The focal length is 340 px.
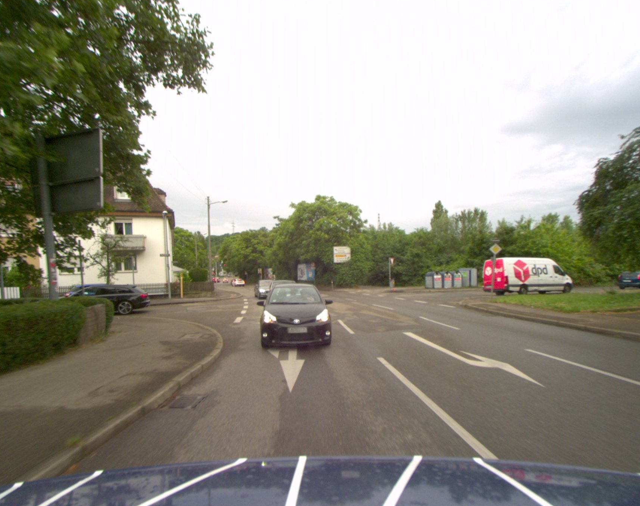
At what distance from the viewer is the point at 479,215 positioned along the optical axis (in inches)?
1737

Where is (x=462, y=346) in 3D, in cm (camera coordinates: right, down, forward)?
(355, 234, 850)

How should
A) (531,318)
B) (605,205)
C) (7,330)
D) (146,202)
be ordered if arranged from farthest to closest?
(605,205) → (531,318) → (146,202) → (7,330)

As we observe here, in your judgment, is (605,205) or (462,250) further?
(462,250)

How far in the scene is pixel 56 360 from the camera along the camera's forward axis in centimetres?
633

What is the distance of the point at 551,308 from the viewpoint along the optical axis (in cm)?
1411

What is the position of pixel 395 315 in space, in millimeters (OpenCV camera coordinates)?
(3271, 2739, 14860)

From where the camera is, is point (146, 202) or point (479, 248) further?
point (479, 248)

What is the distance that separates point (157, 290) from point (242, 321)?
16870 mm

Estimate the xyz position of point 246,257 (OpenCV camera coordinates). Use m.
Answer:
(-17.04, 1.12, 77.58)

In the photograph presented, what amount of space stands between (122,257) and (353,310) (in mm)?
19808

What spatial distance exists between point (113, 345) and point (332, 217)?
33481mm

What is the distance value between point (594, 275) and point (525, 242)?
8.60 meters

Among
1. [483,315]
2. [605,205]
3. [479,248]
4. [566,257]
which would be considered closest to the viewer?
[483,315]

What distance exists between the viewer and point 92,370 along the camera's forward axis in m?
5.81

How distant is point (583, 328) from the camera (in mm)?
10329

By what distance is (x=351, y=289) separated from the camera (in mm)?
35740

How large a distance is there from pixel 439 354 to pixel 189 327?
8.34 metres

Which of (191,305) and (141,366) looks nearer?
(141,366)

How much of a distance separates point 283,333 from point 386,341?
10.5 feet

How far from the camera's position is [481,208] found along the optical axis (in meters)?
44.4

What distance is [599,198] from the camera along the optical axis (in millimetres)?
16251

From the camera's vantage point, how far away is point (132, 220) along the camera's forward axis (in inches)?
1049
